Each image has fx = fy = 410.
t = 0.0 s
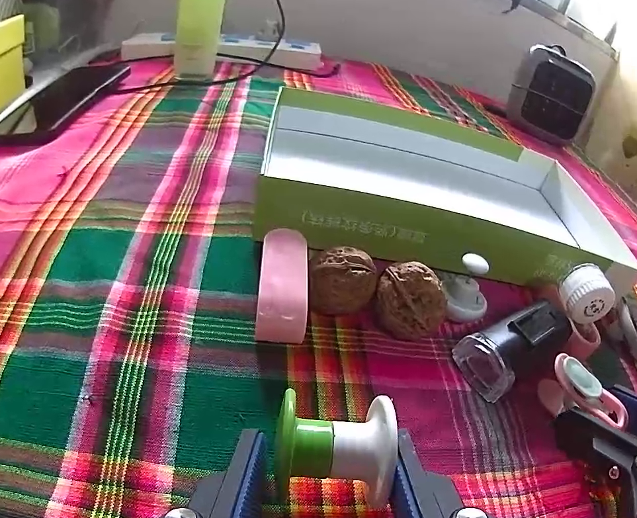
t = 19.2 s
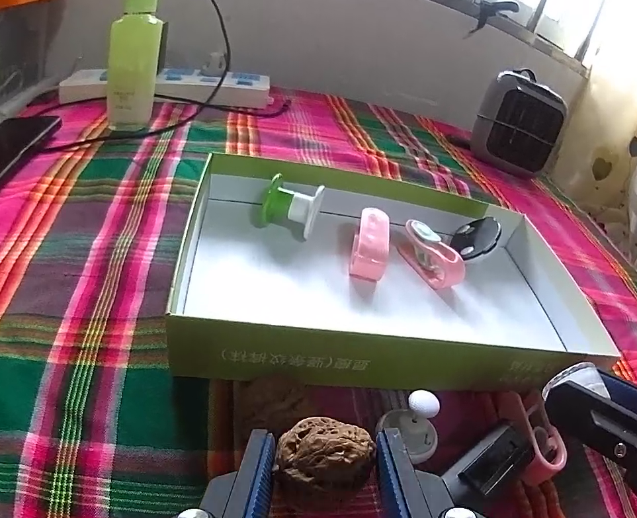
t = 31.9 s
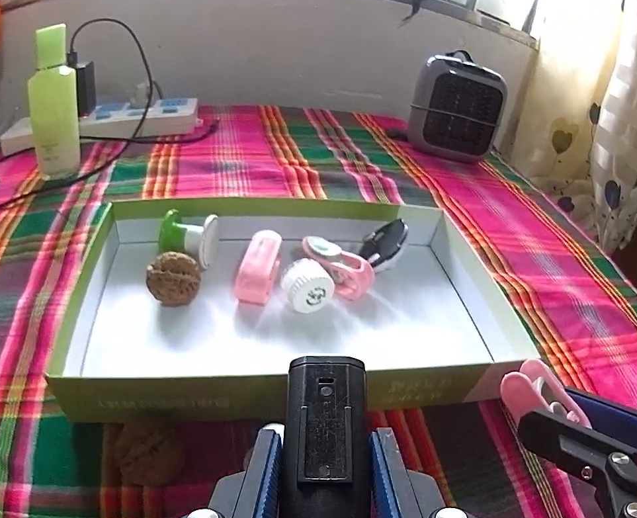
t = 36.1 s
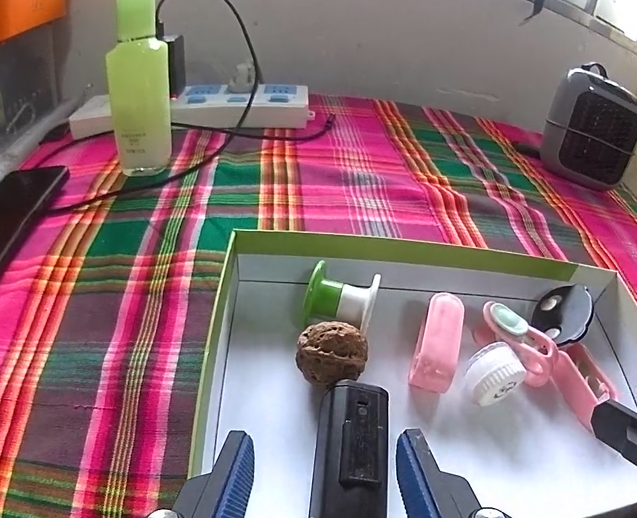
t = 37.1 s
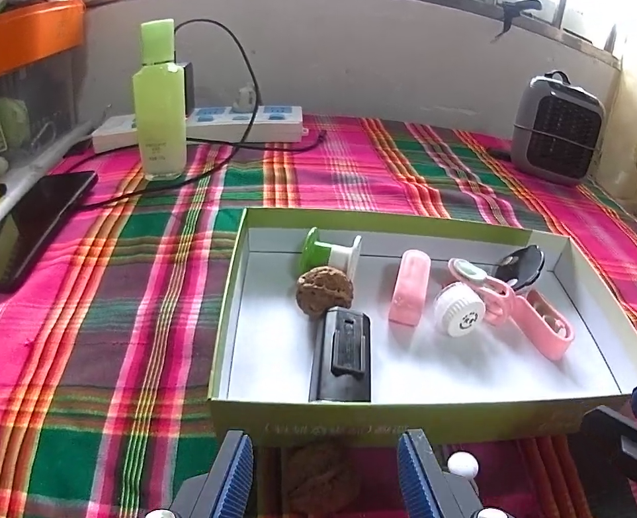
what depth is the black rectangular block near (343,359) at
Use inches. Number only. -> 7.0
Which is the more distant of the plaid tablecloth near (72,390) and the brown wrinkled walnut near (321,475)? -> plaid tablecloth
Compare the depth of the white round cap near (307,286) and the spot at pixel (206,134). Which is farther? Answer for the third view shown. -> spot at pixel (206,134)
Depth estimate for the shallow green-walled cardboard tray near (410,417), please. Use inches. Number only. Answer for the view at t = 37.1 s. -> 5.9
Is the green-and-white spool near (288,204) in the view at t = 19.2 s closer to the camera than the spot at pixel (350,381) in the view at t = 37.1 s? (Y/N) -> N
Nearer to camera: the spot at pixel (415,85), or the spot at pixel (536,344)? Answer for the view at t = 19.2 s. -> spot at pixel (536,344)
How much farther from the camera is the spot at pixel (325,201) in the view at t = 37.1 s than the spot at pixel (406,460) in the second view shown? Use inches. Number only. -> 9.9
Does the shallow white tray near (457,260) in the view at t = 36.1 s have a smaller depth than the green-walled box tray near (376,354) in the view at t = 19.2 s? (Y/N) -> N
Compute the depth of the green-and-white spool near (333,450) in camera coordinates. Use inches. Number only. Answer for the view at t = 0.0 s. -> 3.9
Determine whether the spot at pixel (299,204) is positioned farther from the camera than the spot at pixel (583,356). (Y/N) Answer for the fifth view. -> Y
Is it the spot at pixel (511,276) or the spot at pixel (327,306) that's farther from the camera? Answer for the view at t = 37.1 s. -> spot at pixel (511,276)
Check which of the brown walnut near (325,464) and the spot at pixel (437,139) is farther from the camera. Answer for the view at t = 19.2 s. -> spot at pixel (437,139)
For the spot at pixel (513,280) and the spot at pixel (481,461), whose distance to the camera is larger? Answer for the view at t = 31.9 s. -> spot at pixel (513,280)
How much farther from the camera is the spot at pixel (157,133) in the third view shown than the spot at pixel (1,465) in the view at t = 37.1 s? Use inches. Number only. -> 11.8
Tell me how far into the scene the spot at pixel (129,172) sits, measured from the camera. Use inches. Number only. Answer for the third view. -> 14.1
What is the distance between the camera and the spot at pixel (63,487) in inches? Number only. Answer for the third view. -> 5.2
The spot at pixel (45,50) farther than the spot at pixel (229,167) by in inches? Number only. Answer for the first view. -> 6.8
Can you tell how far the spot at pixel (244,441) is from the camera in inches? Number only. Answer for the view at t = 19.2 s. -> 5.6
